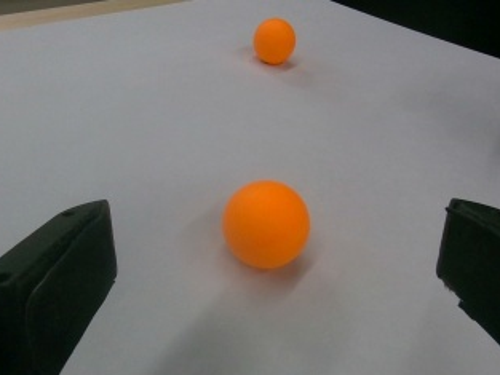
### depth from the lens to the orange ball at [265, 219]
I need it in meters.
Approx. 0.144 meters

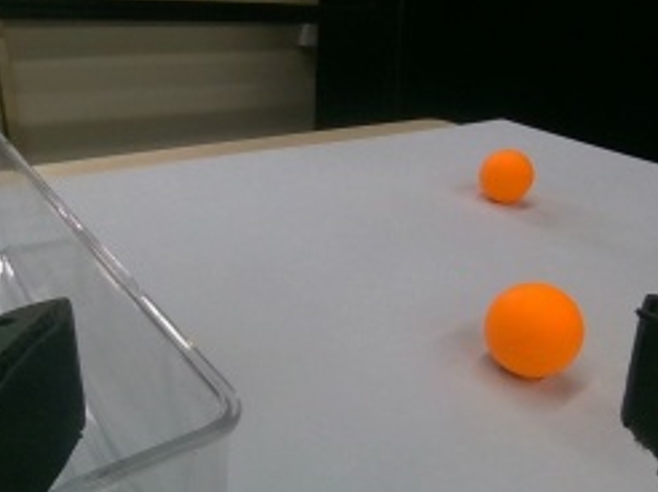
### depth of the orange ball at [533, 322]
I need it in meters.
Approx. 0.232 meters

